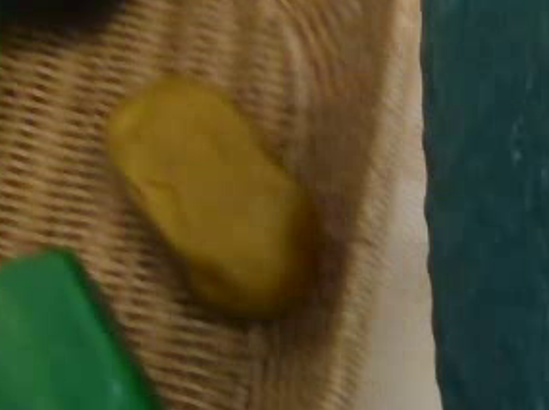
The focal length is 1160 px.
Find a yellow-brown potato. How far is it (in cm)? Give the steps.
Location: (220, 199)
Endpoints: (144, 85), (294, 305)
Apparent size = √((294 − 144)² + (305 − 85)²) = 266 px
Actual size ≈ 9.0 cm
Depth = focal length × actual size ÷ apparent size = 1160 × 9.0 ÷ 266 = 39.2 cm
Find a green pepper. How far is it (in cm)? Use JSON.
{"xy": [47, 393], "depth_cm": 34.6}
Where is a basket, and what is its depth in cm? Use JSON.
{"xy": [353, 305], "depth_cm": 33.6}
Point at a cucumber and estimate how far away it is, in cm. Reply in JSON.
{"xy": [534, 268], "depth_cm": 17.5}
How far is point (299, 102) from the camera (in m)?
0.441
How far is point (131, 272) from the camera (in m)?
0.424
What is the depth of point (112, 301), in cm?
42.2
